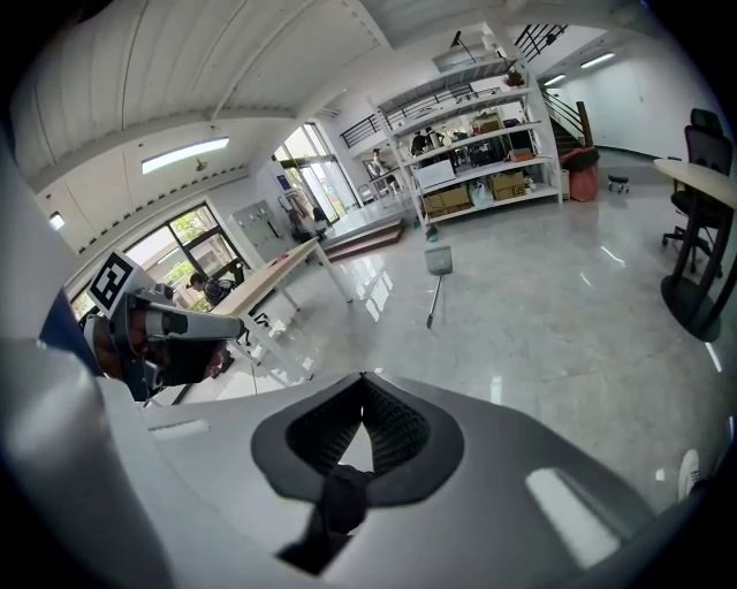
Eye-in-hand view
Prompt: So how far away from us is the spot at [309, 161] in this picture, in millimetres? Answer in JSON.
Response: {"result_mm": 4871}

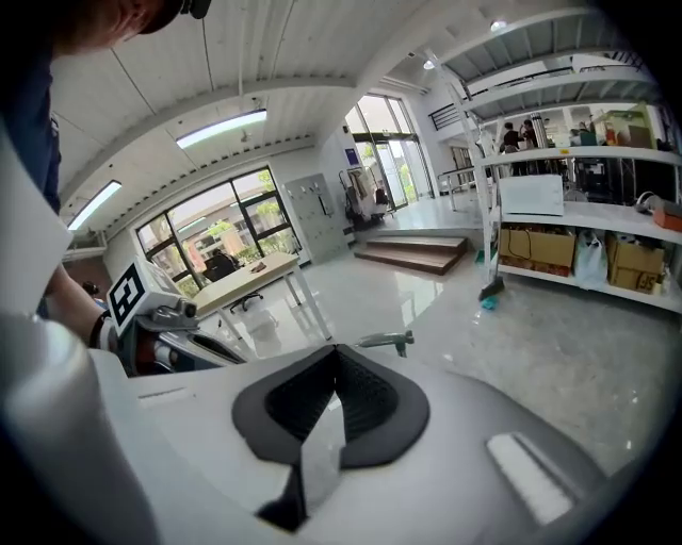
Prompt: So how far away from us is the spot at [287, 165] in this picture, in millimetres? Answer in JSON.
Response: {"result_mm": 3019}

